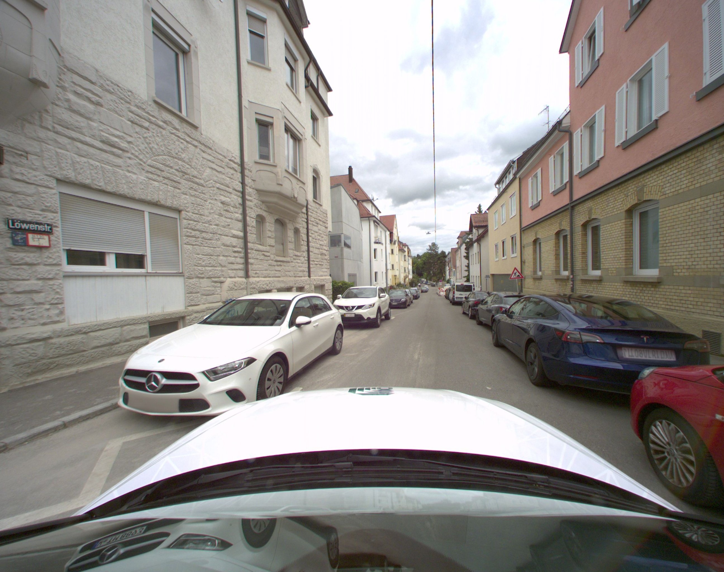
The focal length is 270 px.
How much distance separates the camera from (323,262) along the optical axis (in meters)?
15.1

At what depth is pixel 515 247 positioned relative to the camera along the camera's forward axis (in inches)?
733

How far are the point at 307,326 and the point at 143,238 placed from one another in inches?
171

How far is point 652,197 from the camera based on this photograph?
22.7 ft

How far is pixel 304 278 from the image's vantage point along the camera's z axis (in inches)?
501

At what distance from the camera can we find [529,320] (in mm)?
4854

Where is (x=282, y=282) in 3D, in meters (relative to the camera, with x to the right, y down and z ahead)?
(-3.39, -0.09, 10.85)

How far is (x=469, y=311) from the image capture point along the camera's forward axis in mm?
13752

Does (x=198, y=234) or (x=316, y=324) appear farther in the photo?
(x=198, y=234)

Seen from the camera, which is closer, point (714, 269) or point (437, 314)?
point (714, 269)

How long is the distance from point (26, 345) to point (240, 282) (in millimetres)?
4706

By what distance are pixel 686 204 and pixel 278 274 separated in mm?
11655

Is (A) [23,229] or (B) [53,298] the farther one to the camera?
(B) [53,298]

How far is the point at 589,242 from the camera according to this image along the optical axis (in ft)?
33.3

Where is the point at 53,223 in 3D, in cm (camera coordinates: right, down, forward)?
(-503, -98, 435)

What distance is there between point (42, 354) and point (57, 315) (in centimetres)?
62

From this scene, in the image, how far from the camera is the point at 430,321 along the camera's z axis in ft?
37.8

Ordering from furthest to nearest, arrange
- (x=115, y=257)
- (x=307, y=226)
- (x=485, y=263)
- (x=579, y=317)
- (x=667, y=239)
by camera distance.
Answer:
(x=485, y=263), (x=307, y=226), (x=667, y=239), (x=115, y=257), (x=579, y=317)

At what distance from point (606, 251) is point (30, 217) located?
13.7 metres

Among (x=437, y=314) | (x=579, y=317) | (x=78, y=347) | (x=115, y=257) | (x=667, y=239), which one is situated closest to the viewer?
(x=579, y=317)

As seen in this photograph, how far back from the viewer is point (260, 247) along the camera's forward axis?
9.60 metres

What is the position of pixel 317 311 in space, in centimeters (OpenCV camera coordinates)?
(-97, 53, 529)

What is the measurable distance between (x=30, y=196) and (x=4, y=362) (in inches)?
95.7
